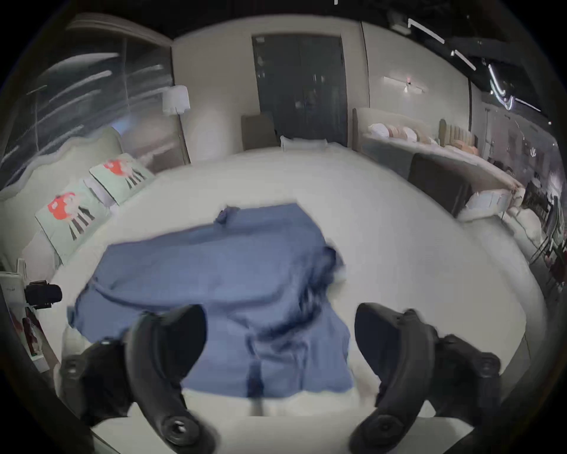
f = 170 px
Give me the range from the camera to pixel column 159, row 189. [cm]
Approximately 77 cm
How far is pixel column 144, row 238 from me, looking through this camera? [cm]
Approximately 37 cm
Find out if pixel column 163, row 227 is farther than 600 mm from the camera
No
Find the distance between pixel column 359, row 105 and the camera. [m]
Approximately 2.20 m
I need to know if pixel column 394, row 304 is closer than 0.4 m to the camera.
Yes
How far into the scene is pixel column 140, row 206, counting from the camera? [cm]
Approximately 60 cm
